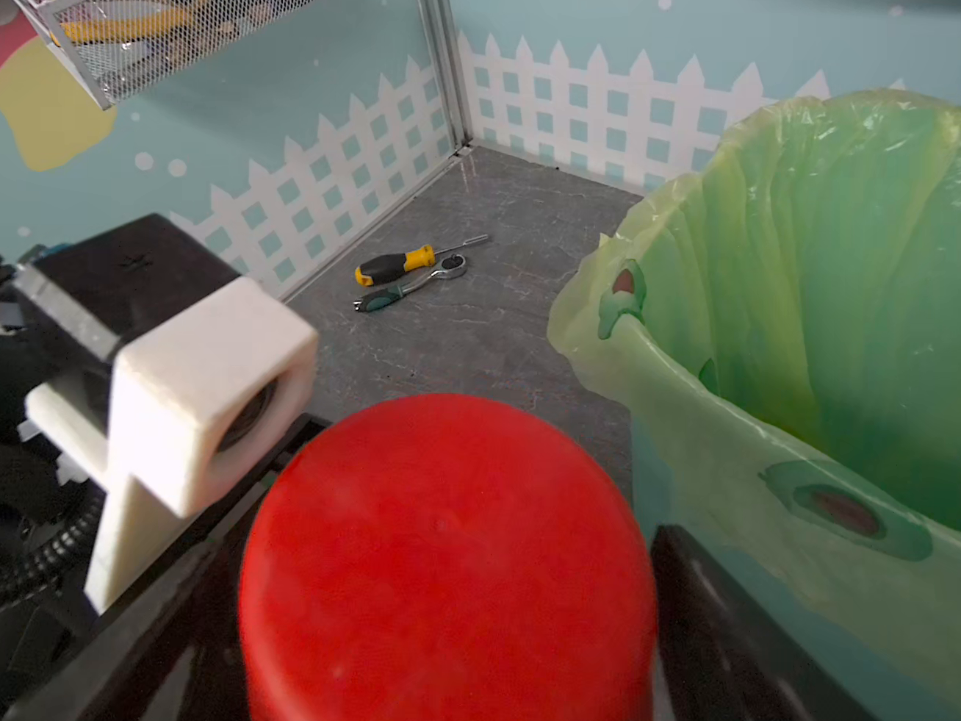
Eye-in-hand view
(1) Panning which way, left or right, would carry the green bag located at (859, 317) out of view before it ever reaches the centre?
Solution: Left.
(2) Which vertical edge of the picture, left or right, is nearest to the green bag located at (859, 317)?
Solution: Right.
